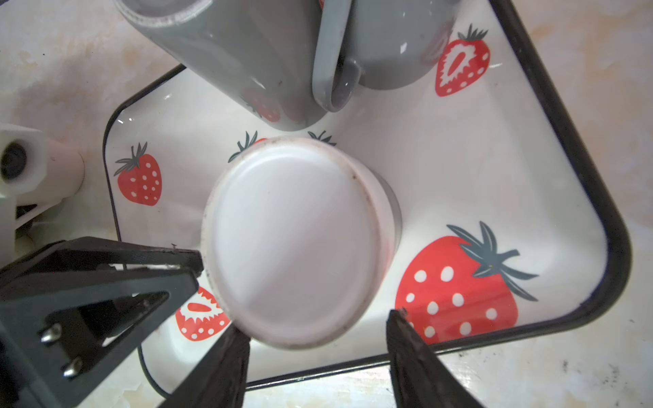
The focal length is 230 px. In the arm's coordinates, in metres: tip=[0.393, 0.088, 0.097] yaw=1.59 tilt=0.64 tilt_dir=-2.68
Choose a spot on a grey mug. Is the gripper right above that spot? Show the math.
Grey mug: at (246, 43)
Where the gripper would land: (314, 324)
Offset right in the picture: about -0.025 m
Offset up in the picture: about 0.109 m
Picture right, in the arm's axes = (cos(yaw), sin(yaw)) = (cos(1.59), sin(1.59)) = (-0.019, 1.000)
Picture up, in the arm's axes = (-sin(yaw), cos(yaw)) = (-1.000, -0.019)
Move = offset right * picture right + offset up * picture up = -0.025 * (-0.019, 1.000) + 0.109 * (-1.000, -0.019) = (-0.109, -0.027) m
Goal = tip + move = (0.393, 0.088) + (-0.109, -0.027) = (0.284, 0.061) m
Length of the move = sqrt((-0.109)^2 + (-0.027)^2) = 0.112 m
Lined up (within 0.02 m)? 0.112 >= 0.02, so no
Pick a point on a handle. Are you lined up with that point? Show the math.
Handle: at (332, 94)
Where the gripper would land: (314, 324)
Offset right in the picture: about -0.001 m
Offset up in the picture: about 0.113 m
Picture right, in the arm's axes = (cos(yaw), sin(yaw)) = (cos(1.59), sin(1.59)) = (-0.019, 1.000)
Picture up, in the arm's axes = (-sin(yaw), cos(yaw)) = (-1.000, -0.019)
Move = offset right * picture right + offset up * picture up = -0.001 * (-0.019, 1.000) + 0.113 * (-1.000, -0.019) = (-0.113, -0.003) m
Goal = tip + move = (0.393, 0.088) + (-0.113, -0.003) = (0.280, 0.085) m
Length of the move = sqrt((-0.113)^2 + (-0.003)^2) = 0.113 m
Lined up (within 0.02 m)? 0.113 >= 0.02, so no
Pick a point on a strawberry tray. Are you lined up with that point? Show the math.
Strawberry tray: at (511, 264)
Where the gripper would land: (314, 324)
Offset right in the picture: about 0.103 m
Offset up in the picture: about 0.014 m
Picture right, in the arm's axes = (cos(yaw), sin(yaw)) = (cos(1.59), sin(1.59)) = (-0.019, 1.000)
Picture up, in the arm's axes = (-sin(yaw), cos(yaw)) = (-1.000, -0.019)
Move = offset right * picture right + offset up * picture up = 0.103 * (-0.019, 1.000) + 0.014 * (-1.000, -0.019) = (-0.016, 0.103) m
Goal = tip + move = (0.393, 0.088) + (-0.016, 0.103) = (0.377, 0.191) m
Length of the move = sqrt((-0.016)^2 + 0.103^2) = 0.104 m
Lined up (within 0.02 m)? 0.104 >= 0.02, so no
